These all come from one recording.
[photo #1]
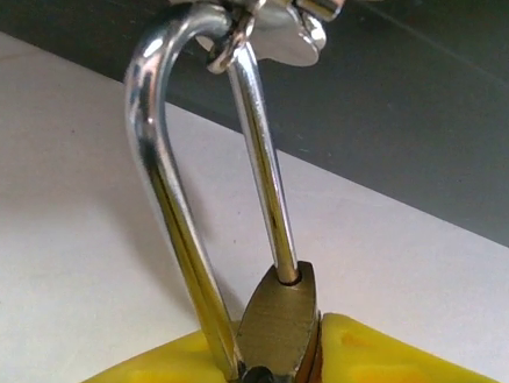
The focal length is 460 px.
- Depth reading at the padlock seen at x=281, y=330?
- roughly 0.084 m
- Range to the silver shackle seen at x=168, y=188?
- roughly 0.056 m
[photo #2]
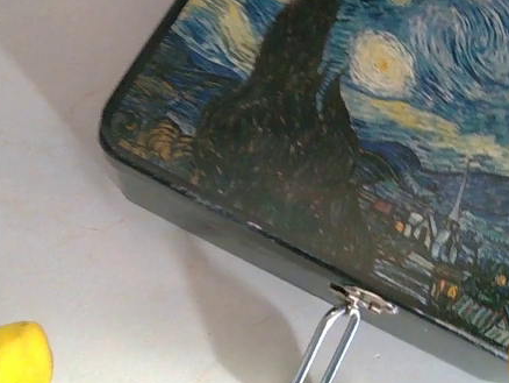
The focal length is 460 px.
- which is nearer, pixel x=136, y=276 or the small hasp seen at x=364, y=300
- the small hasp seen at x=364, y=300
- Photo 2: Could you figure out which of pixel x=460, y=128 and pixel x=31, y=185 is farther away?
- pixel x=31, y=185
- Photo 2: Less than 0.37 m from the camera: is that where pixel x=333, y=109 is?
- yep
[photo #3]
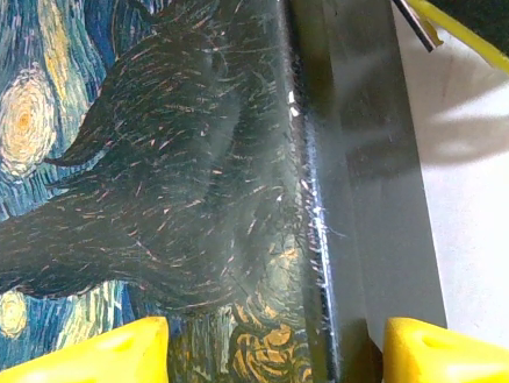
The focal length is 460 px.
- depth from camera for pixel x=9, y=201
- roughly 0.132 m
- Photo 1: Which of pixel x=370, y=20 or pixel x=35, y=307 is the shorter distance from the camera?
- pixel x=370, y=20
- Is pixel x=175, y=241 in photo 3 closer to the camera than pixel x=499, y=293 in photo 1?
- yep
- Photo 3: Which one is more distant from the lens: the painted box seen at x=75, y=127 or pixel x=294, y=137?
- the painted box seen at x=75, y=127
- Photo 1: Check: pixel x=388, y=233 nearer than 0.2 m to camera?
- yep
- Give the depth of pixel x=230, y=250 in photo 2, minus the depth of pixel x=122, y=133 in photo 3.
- 0.133 m
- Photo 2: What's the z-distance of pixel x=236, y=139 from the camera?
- roughly 0.171 m
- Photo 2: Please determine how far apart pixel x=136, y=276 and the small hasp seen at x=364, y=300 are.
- roughly 0.117 m
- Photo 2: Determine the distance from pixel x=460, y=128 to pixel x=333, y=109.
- roughly 0.058 m
